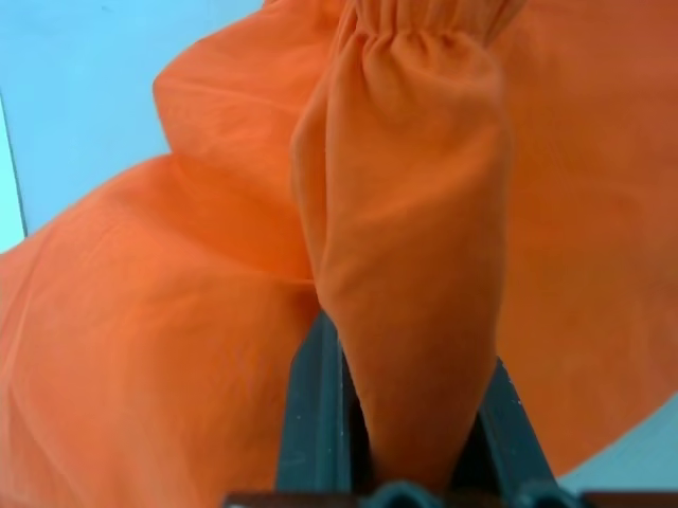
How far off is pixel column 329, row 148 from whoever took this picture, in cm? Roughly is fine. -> That's 7 centimetres.
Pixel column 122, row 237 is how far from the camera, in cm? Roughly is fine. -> Close to 11 centimetres.
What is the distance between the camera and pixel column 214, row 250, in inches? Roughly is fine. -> Roughly 4 inches from the viewpoint.
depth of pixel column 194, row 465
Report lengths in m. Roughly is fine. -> Close to 0.08 metres.
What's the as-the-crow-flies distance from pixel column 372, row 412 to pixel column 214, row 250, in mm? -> Just about 60 millimetres.
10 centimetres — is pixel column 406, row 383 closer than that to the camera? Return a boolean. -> true
